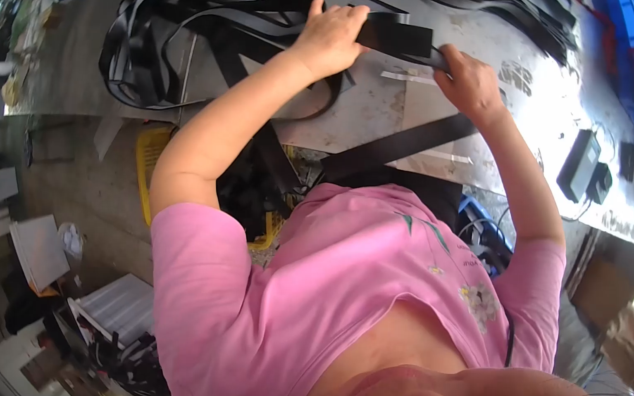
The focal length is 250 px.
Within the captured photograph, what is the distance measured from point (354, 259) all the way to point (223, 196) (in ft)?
2.450

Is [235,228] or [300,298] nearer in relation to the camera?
[300,298]

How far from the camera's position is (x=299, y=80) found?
0.868ft

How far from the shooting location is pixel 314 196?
1.587ft

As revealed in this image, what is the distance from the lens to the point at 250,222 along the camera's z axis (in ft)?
2.990

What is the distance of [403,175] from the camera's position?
467mm

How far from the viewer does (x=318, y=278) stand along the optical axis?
8.37 inches

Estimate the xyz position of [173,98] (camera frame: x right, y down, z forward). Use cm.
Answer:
(-28.5, -20.0, 42.0)

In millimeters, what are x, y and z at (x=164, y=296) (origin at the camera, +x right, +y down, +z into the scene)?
(-120, 79, 163)

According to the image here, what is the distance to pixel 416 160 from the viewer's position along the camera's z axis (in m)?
0.387

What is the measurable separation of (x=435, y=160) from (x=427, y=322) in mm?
281

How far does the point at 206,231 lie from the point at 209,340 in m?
0.100

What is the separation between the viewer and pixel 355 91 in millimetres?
379

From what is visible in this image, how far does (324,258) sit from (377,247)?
0.060 meters

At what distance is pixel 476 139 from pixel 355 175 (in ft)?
0.762

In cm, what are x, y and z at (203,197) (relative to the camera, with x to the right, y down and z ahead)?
(-11.8, 0.0, 24.6)

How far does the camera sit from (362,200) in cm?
36.5

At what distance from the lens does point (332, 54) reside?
0.850ft

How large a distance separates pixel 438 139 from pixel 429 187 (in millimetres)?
99
